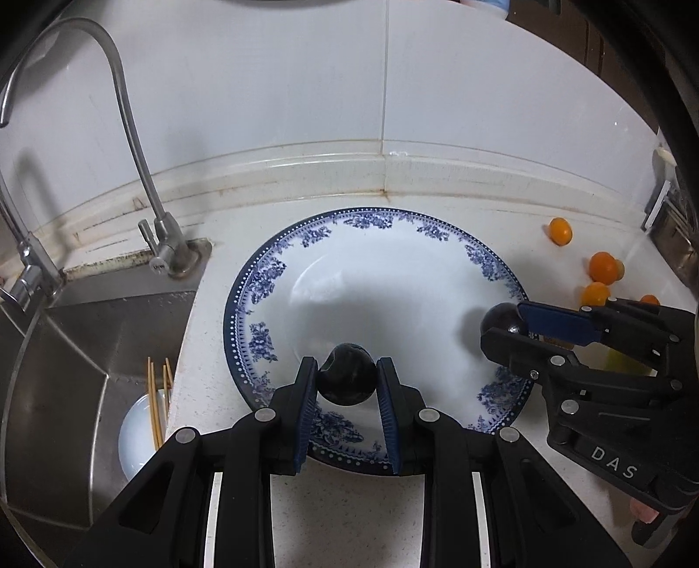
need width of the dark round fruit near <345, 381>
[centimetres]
2.5

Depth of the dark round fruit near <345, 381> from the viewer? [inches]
4.3

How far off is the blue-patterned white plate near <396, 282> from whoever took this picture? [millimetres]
199

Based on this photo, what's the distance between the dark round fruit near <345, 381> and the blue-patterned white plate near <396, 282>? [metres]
0.108

